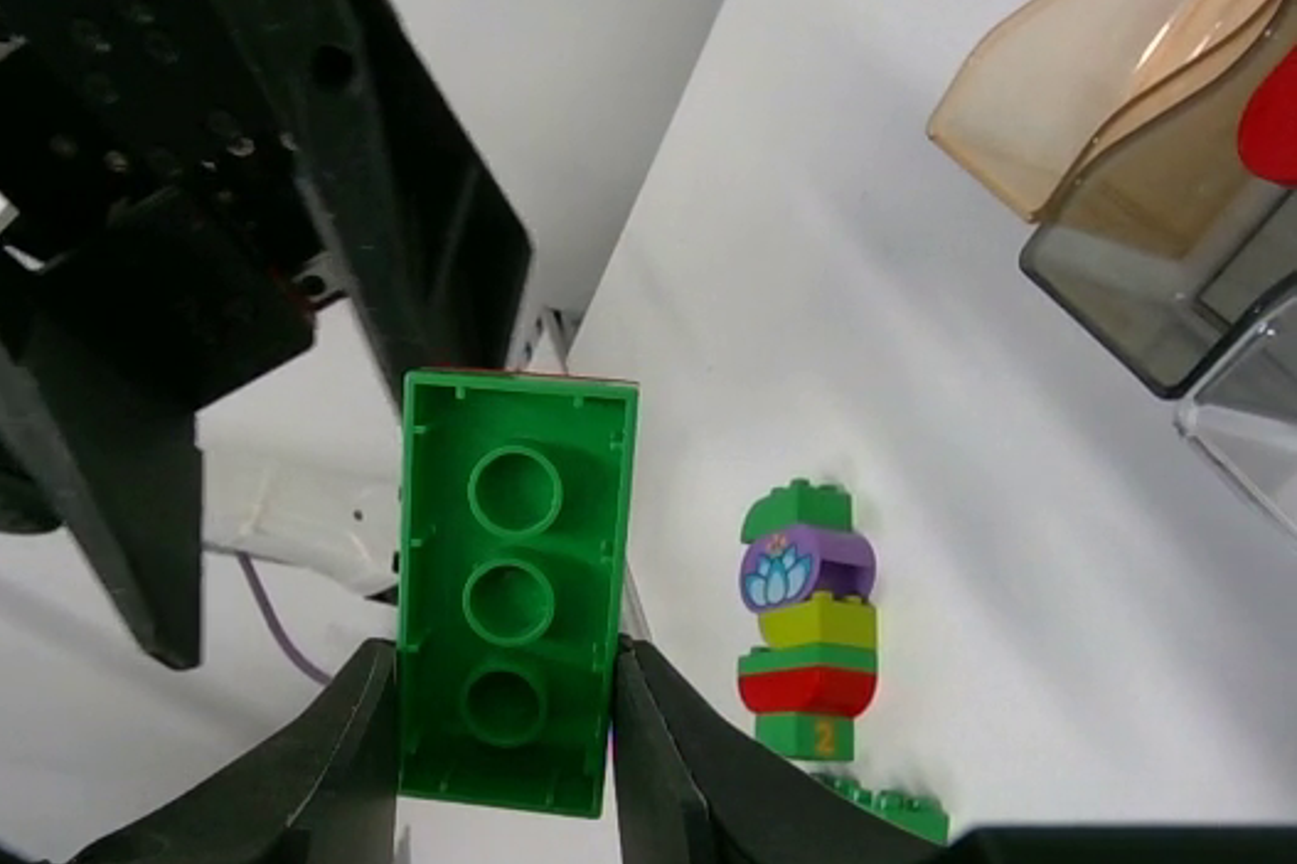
1. Pulled directly away from the camera, would the green brick at 801,503 lead the way ahead of the long green lego at 518,461?
Yes
2. If the green brick at 801,503 is tapped gently on its right side as the camera sees it, so it shifts a bit, are the long green lego at 518,461 and the green brick at 801,503 closer together or further apart afterwards?
Closer together
3. With image x growing to the right, if the target is the long green lego at 518,461 and the gripper is at the green brick at 801,503, is the error (target x minus gripper x) positive or negative?
Negative
